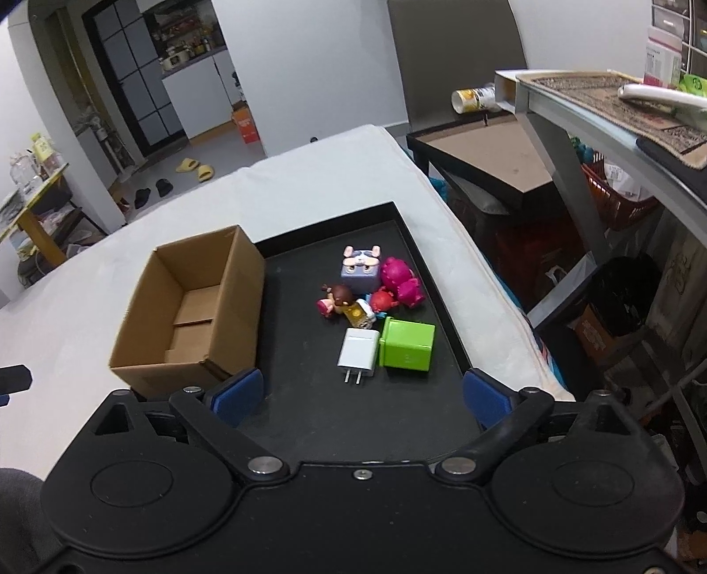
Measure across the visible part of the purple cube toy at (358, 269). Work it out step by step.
Real span ≈ 4.6 cm
Endpoints: (341, 270), (379, 269)
Span in the image = √((379 − 341)² + (270 − 269)²) = 38 px
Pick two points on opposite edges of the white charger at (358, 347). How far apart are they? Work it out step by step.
Real span ≈ 4.8 cm
Endpoints: (355, 373), (361, 329)
Span in the image = √((361 − 355)² + (373 − 329)²) = 44 px
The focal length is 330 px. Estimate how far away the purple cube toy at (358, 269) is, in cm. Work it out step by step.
Distance from the camera = focal length × real span ÷ span in the image = 330 × 4.6 ÷ 38 = 39.9 cm
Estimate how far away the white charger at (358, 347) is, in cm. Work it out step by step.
Distance from the camera = focal length × real span ÷ span in the image = 330 × 4.8 ÷ 44 = 36.0 cm
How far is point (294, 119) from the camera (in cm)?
150.8
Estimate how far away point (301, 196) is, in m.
0.59
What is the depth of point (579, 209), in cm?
40.6
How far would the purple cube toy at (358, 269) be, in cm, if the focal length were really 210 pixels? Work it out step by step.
Distance from the camera = focal length × real span ÷ span in the image = 210 × 4.6 ÷ 38 = 25.4 cm
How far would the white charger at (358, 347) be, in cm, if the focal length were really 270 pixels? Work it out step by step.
Distance from the camera = focal length × real span ÷ span in the image = 270 × 4.8 ÷ 44 = 29.5 cm
